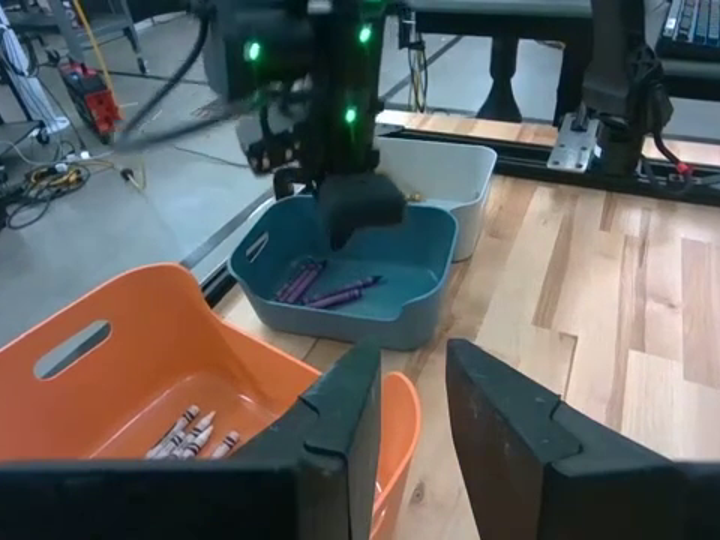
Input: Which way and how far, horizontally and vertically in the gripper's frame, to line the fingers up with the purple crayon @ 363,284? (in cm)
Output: 1.9 cm left, 13.3 cm down
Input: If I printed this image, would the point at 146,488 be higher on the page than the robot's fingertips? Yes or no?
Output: no
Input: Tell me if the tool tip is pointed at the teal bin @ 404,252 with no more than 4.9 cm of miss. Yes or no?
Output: no
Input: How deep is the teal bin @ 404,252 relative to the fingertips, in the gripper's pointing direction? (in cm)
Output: 41.0 cm
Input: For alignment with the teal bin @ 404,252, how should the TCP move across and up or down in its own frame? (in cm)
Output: 2.5 cm right, 10.3 cm down
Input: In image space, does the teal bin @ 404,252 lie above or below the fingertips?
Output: above
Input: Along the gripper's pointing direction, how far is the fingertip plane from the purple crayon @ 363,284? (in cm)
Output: 39.2 cm
